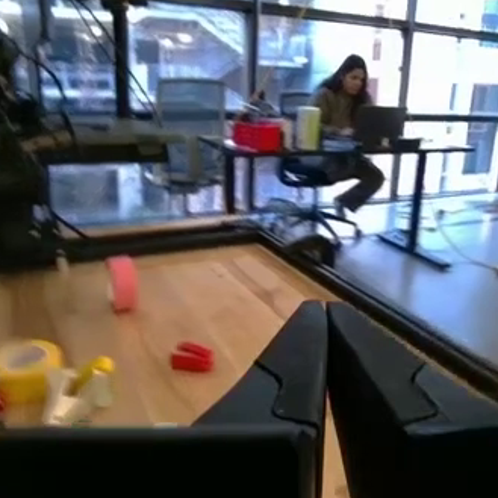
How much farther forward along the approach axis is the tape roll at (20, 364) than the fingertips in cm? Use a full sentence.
The axial distance from the jaws to the tape roll at (20, 364) is 25.8cm.
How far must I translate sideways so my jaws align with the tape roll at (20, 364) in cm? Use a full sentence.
Seen from the wrist camera, the tape roll at (20, 364) is offset from the fingertips by 24.0cm to the left.
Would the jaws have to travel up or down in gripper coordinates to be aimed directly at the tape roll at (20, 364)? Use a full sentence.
In the gripper's own frame, pointing straight at the tape roll at (20, 364) requires the gripper to move down.
